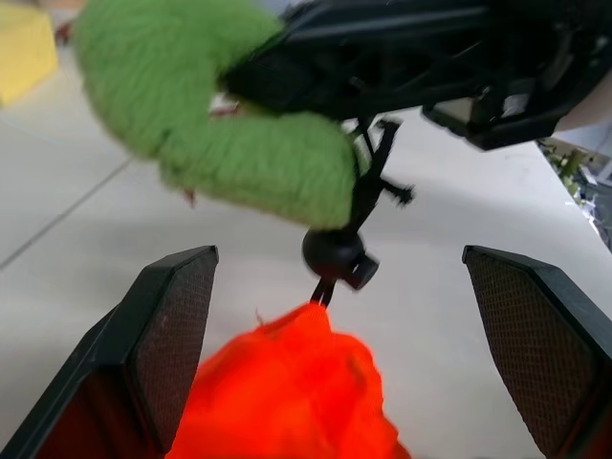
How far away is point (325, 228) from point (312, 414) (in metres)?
0.077

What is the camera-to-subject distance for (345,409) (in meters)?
0.145

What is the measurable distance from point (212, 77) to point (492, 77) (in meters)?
0.076

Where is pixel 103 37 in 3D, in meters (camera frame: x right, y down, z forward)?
(-0.042, -0.040, 0.077)

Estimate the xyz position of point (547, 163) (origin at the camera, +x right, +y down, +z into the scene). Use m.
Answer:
(0.284, -0.079, 0.439)

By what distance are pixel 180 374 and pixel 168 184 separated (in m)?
0.042

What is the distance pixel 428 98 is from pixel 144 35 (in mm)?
73

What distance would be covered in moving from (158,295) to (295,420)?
0.091 metres

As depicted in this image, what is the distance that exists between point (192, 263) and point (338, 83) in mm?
60

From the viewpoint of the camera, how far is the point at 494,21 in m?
0.094

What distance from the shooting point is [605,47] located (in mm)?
97

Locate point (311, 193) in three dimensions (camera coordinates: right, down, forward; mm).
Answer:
(1, -9, 95)

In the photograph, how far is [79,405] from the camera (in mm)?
54

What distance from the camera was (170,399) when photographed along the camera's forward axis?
0.070 metres

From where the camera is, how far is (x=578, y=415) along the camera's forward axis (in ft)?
0.198

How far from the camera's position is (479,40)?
0.316 ft

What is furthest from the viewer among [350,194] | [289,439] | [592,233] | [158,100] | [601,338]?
[592,233]

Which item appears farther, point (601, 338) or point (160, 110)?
point (160, 110)

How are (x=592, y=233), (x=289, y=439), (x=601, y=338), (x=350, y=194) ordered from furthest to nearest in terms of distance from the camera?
(x=592, y=233), (x=289, y=439), (x=350, y=194), (x=601, y=338)

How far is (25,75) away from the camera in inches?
12.28

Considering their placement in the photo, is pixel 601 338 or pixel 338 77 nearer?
pixel 601 338

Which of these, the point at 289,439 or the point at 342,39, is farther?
the point at 289,439

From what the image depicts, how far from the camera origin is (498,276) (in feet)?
0.280
